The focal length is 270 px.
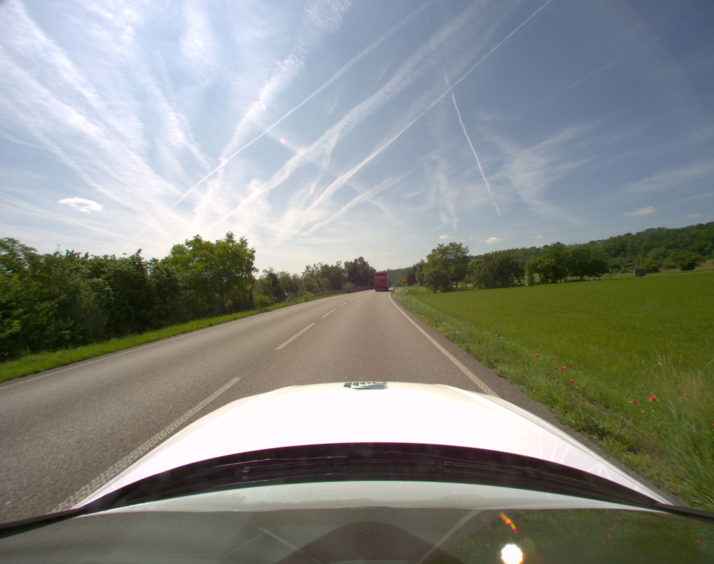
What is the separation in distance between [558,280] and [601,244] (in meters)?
12.0

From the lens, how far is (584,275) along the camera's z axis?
6442 cm

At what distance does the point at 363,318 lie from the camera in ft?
37.4

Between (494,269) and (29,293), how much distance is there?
76011 millimetres

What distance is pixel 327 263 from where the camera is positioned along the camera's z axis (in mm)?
65710

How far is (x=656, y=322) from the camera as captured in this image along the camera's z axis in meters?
12.1

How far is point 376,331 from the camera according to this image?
8.29 meters

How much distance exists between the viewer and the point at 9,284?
293 inches

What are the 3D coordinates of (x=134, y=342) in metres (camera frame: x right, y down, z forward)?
(-6.24, 1.68, 7.31)

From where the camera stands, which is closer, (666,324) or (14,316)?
(14,316)

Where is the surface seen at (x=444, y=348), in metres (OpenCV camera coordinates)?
(1.87, 1.53, 6.04)

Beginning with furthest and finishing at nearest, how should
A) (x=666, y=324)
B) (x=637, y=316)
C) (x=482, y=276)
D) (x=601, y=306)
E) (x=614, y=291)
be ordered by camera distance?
(x=482, y=276)
(x=614, y=291)
(x=601, y=306)
(x=637, y=316)
(x=666, y=324)

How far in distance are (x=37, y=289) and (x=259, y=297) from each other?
47.5 ft

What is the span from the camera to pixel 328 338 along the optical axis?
7314 mm

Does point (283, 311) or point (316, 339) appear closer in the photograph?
point (316, 339)

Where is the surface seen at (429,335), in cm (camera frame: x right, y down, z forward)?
(191, 154, 756)

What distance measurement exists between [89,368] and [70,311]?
17.5ft

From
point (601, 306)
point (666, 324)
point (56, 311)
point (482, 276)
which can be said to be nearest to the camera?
point (56, 311)

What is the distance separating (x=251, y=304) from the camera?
20.9 metres

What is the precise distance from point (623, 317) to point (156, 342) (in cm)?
2067

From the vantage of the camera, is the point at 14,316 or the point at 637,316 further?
the point at 637,316

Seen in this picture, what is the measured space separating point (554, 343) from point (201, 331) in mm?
13009

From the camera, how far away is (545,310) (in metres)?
18.3
